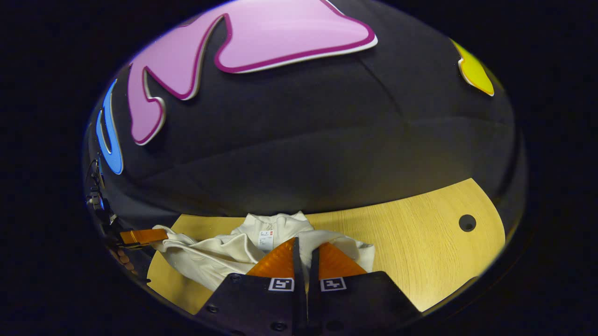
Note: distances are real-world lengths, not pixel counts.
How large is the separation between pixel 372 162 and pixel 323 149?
3.49 inches

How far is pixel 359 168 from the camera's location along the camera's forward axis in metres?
0.234

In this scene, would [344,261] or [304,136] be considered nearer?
[344,261]

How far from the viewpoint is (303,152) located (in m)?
0.210

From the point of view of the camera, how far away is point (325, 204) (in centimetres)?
32.0

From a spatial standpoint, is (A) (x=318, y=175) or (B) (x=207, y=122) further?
(A) (x=318, y=175)

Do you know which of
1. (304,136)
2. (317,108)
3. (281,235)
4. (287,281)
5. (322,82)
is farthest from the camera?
(281,235)

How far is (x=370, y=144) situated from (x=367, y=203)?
0.628 ft

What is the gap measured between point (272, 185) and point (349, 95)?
204 millimetres

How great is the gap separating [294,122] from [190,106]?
144 millimetres

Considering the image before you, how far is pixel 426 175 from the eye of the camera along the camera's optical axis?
0.252 metres

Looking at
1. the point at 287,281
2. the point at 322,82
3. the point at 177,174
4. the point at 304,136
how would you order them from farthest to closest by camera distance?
the point at 177,174, the point at 304,136, the point at 322,82, the point at 287,281

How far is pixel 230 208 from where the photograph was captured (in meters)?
0.335

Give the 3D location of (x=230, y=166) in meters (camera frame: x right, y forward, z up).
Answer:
(-0.114, 0.225, 0.010)

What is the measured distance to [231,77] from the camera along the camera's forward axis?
0.398 ft

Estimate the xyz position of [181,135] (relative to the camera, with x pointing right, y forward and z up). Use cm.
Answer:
(-18.3, 17.0, 6.4)

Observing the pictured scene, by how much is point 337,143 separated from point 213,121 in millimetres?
173

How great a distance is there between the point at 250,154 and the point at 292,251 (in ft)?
0.522

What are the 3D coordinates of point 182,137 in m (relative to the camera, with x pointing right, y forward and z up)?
(-0.181, 0.174, 0.060)

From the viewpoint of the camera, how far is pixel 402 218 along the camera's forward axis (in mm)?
289

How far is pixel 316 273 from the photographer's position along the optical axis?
0.077 meters

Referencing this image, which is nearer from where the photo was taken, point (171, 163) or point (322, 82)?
point (322, 82)

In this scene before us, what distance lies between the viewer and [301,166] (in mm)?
229
